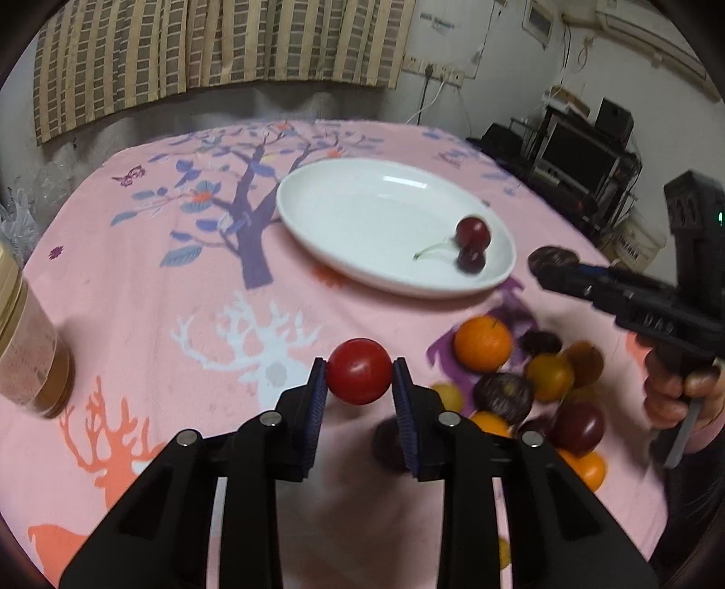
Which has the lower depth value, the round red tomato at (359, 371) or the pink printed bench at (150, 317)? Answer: round red tomato
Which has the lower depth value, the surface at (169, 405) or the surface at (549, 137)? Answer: surface at (169, 405)
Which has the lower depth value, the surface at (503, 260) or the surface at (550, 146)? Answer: surface at (503, 260)
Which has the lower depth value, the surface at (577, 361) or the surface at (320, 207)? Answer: surface at (577, 361)
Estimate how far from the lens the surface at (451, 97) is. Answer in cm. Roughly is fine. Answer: 103
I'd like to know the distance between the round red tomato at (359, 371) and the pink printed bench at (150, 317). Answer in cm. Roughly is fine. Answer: 17
